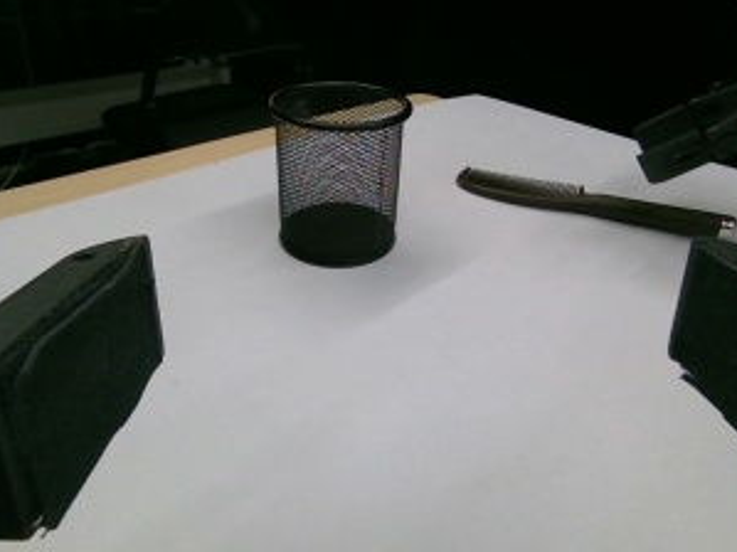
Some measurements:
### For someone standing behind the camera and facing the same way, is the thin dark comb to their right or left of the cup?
right

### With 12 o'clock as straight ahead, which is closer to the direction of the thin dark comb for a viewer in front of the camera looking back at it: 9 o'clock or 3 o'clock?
9 o'clock

